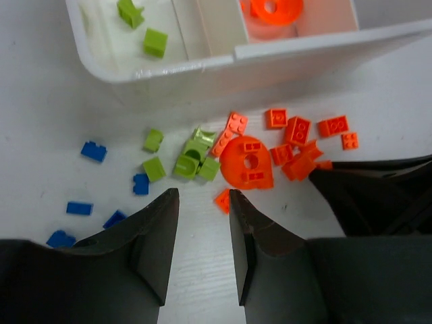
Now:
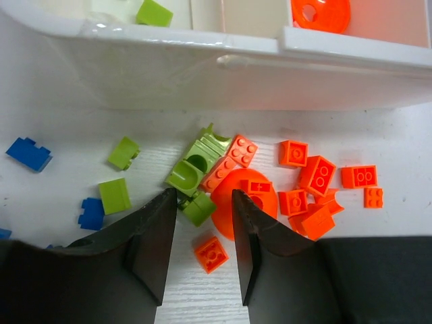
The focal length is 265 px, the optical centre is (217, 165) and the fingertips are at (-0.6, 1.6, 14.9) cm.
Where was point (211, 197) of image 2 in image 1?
[219, 160]
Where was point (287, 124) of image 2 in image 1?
[269, 96]
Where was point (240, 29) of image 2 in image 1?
[215, 33]
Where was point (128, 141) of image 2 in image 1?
[155, 131]
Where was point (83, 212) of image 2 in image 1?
[135, 184]
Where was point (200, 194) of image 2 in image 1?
[208, 160]
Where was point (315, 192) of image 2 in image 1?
[297, 143]
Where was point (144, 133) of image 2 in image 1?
[165, 123]
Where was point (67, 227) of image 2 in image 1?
[126, 196]
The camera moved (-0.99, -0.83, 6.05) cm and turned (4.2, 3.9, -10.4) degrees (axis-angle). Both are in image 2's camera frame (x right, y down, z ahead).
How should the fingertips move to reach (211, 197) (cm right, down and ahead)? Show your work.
Same point in image 1: (219, 160)
Lens distortion: small
Without the rotation = (219, 160) rotated by (-4.2, -3.9, 10.4) degrees = (200, 178)
Disparity in y = 178 − 197 = -19 px
Pixels from centre = 178 − 165 = 13 px
Depth = (focal length × move down − pixels from centre × move ahead) / disparity = (265 × (-0.83) − 13 × 6.05) / (-19) = (-219.95 − 78.65) / (-19) = -298.6 / (-19) = 15.7 cm
Right of the camera = (x − centre x) × depth / focal length = (211 − 217) × 15.7 / 265 = -0.4 cm
Down from the camera = (y − centre y) × depth / focal length = (197 − 165) × 15.7 / 265 = 1.9 cm
From the fingertips = (right, down, depth) − fingertips = (-0.4, 1.9, 15.7) − (-0.6, 1.6, 14.9) = (0.2, 0.3, 0.8) cm
Between the fingers? yes
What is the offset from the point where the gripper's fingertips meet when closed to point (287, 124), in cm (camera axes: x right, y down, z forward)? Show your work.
Same point in image 1: (269, 96)
Lens distortion: small
Without the rotation = (269, 96) rotated by (-4.2, -3.9, 10.4) degrees = (259, 126)
Disparity in x = 259 − 287 = -28 px
Pixels from centre = 259 − 217 = 42 px
Depth = (focal length × move right − pixels from centre × move ahead) / disparity = (265 × (-0.99) − 42 × 6.05) / (-28) = (-262.35 − 254.1) / (-28) = -516.45 / (-28) = 18.4 cm
Right of the camera = (x − centre x) × depth / focal length = (287 − 217) × 18.4 / 265 = 4.9 cm
Down from the camera = (y − centre y) × depth / focal length = (124 − 165) × 18.4 / 265 = -2.8 cm
From the fingertips = (right, down, depth) − fingertips = (4.9, -2.8, 18.4) − (-0.6, 1.6, 14.9) = (5.5, -4.4, 3.5) cm
Between the fingers? no
